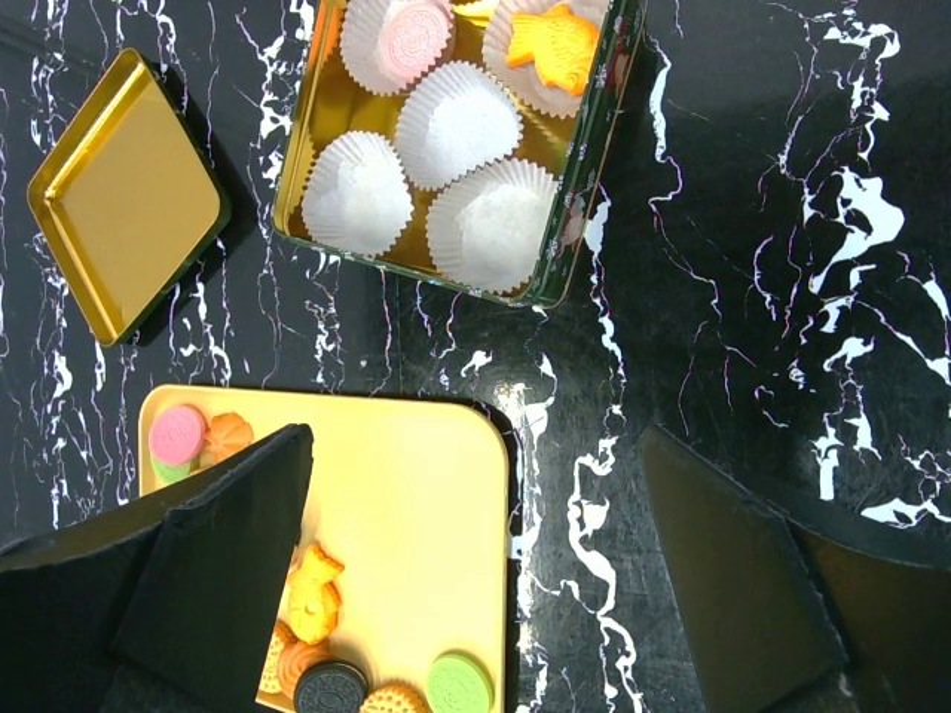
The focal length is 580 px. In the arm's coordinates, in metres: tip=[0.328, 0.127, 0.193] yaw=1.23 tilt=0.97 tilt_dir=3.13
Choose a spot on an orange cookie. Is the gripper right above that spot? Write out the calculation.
Orange cookie: pixel (299, 657)
Going straight down, the gripper lands at: (620, 405)
Offset right in the image ≈ -0.210 m
Offset up in the image ≈ -0.170 m
Image right, in the arm's axes = (cos(yaw), sin(yaw)) = (cos(1.23), sin(1.23)) = (0.334, 0.942)
Image up, in the arm's axes = (-sin(yaw), cos(yaw)) = (-0.942, 0.334)
Move = offset right · image right + offset up · image up = -0.210 · (0.334, 0.942) + (-0.170) · (-0.942, 0.334) = (0.090, -0.255) m
New position = tip + move = (0.328, 0.127) + (0.090, -0.255) = (0.418, -0.128) m
Length of the move = √(0.090² + (-0.255)²) = 0.270 m
Lined up (within 0.02 m)? 0.270 ≥ 0.02, so no
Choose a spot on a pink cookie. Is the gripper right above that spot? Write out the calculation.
Pink cookie: pixel (176, 434)
Going straight down, the gripper lands at: (620, 405)
Offset right in the image ≈ -0.323 m
Offset up in the image ≈ -0.025 m
Image right, in the arm's axes = (cos(yaw), sin(yaw)) = (cos(1.23), sin(1.23)) = (0.334, 0.942)
Image up, in the arm's axes = (-sin(yaw), cos(yaw)) = (-0.942, 0.334)
Move = offset right · image right + offset up · image up = -0.323 · (0.334, 0.942) + (-0.025) · (-0.942, 0.334) = (-0.084, -0.313) m
New position = tip + move = (0.328, 0.127) + (-0.084, -0.313) = (0.244, -0.186) m
Length of the move = √((-0.084)² + (-0.313)²) = 0.324 m
Lined up (within 0.02 m)? 0.324 ≥ 0.02, so no
